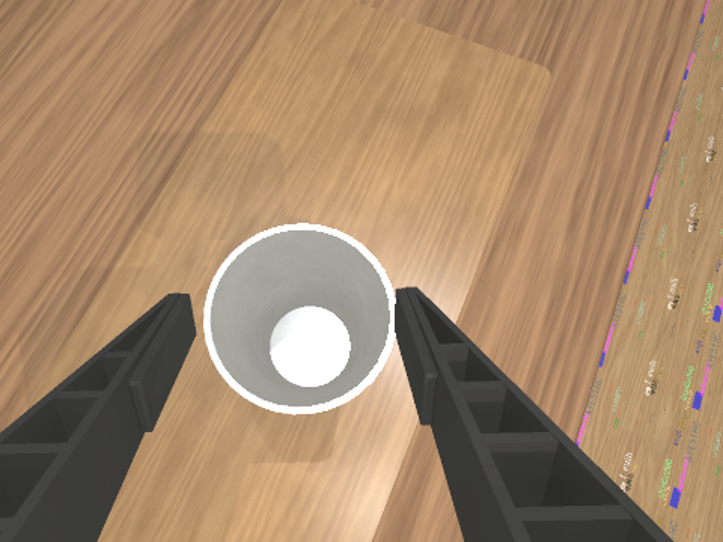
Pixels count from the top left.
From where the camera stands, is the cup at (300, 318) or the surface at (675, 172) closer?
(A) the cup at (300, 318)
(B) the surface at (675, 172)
(A)

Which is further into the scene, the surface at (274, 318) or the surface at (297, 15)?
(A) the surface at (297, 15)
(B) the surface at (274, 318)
(A)

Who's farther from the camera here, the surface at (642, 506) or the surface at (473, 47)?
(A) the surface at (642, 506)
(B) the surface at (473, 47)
(A)

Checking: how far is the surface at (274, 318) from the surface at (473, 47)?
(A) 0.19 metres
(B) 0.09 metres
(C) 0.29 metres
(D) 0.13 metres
(C)

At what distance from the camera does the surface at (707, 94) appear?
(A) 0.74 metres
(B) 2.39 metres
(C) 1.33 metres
(C)

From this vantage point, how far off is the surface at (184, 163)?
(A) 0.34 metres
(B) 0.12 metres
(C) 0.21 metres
(A)

